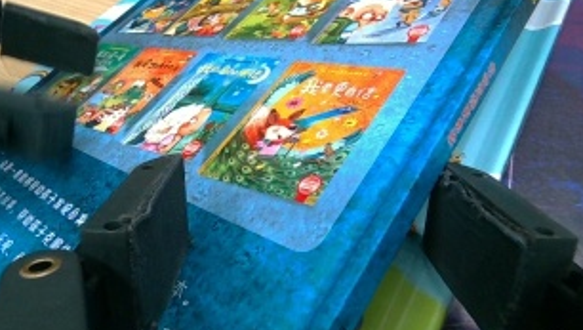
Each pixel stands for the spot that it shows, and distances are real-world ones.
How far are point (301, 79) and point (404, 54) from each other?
3.1 cm

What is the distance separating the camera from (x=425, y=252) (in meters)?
0.098

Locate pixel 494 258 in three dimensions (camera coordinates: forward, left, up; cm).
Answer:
(7.1, -3.4, -1.6)

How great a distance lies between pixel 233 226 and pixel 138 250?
0.028 metres

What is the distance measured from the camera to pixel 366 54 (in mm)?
124

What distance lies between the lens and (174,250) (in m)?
0.083

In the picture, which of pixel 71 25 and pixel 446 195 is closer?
pixel 446 195

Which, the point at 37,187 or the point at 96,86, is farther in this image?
the point at 96,86

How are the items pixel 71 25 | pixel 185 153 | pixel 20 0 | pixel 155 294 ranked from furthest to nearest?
pixel 20 0
pixel 71 25
pixel 185 153
pixel 155 294

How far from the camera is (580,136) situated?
0.424ft

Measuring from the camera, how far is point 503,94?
133 mm

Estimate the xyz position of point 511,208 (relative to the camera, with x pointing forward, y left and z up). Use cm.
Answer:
(7.2, -3.8, -0.8)

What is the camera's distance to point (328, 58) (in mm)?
132

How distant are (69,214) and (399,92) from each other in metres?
0.099

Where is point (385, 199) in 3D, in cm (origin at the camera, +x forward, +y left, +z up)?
(8.3, -1.8, -0.7)

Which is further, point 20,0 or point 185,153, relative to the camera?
point 20,0

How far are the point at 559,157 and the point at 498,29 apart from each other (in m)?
0.047

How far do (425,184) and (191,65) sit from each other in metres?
0.119

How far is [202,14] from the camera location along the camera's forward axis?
202 millimetres

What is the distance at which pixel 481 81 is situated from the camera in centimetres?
9.9

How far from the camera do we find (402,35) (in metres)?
0.124

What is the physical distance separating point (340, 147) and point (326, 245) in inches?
1.02

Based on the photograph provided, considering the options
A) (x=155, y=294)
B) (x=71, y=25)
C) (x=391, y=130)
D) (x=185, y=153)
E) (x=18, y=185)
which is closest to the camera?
(x=155, y=294)
